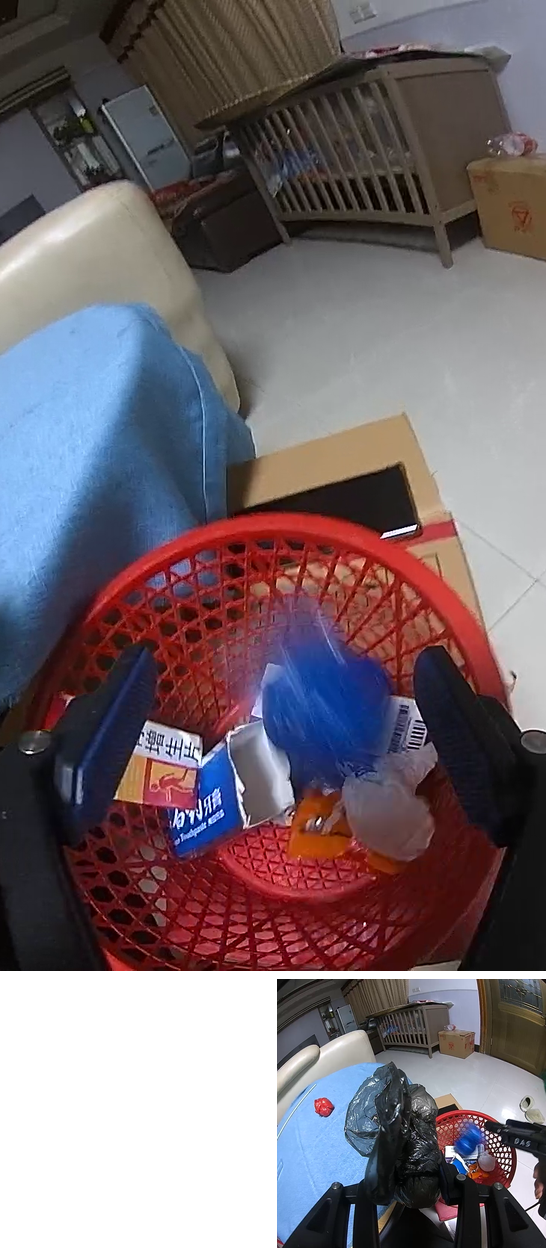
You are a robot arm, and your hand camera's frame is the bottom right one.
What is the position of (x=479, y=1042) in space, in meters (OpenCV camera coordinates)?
(1.124, -1.220, 1.678)

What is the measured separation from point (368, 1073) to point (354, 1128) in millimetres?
432

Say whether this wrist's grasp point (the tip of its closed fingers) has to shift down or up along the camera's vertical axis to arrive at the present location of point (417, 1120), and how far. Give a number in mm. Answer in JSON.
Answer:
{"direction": "up", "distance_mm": 36}

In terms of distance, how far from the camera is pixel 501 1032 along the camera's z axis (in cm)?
129.1

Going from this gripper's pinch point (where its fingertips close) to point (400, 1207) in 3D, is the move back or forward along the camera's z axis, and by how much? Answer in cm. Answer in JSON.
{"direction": "forward", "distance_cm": 3.1}

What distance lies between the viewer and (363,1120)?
101 millimetres

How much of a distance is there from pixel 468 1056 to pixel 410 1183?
2.11 m

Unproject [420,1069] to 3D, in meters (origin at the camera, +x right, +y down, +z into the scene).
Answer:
(0.118, -0.587, 1.644)

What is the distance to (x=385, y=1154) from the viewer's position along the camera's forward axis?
0.217 ft

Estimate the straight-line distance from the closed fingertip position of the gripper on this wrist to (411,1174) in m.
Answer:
0.04

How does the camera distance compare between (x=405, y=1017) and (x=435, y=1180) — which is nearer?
(x=435, y=1180)

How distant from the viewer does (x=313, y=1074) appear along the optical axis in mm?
612

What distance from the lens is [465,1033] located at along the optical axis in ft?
4.96

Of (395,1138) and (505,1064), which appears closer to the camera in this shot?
(395,1138)

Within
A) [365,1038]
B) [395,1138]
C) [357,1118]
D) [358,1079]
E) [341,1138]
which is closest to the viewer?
[395,1138]

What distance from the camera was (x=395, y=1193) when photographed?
0.288ft

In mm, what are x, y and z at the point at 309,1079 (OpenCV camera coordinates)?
(-658, -232, 604)

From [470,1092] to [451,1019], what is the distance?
1.53m

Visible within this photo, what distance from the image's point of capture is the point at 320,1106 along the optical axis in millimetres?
335

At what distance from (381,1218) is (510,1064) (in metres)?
2.28

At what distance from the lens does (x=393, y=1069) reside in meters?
0.10

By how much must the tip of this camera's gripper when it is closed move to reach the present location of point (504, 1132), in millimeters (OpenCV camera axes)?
(115, -20, 1)

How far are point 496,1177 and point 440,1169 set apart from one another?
10.05 inches

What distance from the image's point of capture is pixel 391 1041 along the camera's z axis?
7.154 ft

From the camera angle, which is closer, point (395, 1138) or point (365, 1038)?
point (395, 1138)

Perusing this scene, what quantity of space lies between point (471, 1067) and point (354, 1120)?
1.76 meters

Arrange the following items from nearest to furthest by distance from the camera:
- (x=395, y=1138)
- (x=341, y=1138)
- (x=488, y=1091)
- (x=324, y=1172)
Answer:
(x=395, y=1138), (x=324, y=1172), (x=341, y=1138), (x=488, y=1091)
